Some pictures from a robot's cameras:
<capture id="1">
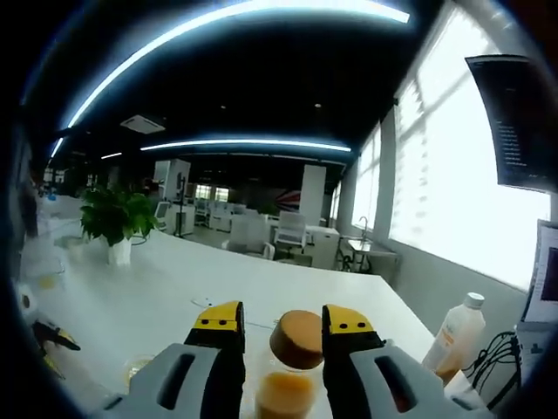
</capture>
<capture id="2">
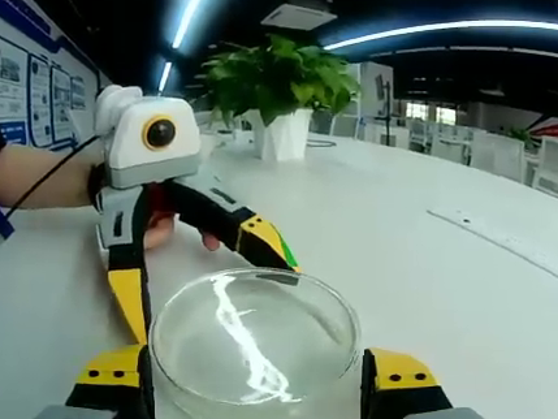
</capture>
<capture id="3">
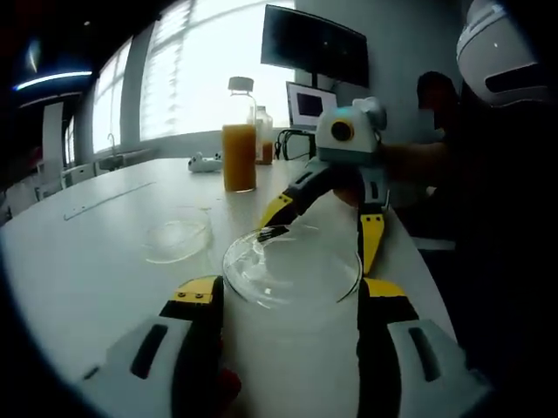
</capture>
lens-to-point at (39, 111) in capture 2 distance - 6.9 feet
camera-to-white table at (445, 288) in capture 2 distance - 0.6 feet
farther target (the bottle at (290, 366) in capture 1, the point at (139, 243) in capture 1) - the point at (139, 243) in capture 1
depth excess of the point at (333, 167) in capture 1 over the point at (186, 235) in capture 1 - 4.4 feet
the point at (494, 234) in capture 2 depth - 0.9 feet
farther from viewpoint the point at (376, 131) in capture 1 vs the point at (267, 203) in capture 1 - the point at (267, 203) in capture 1
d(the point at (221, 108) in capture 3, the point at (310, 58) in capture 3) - 2.7 feet
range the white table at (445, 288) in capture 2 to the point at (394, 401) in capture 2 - 0.5 feet
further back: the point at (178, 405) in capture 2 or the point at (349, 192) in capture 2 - the point at (349, 192) in capture 2
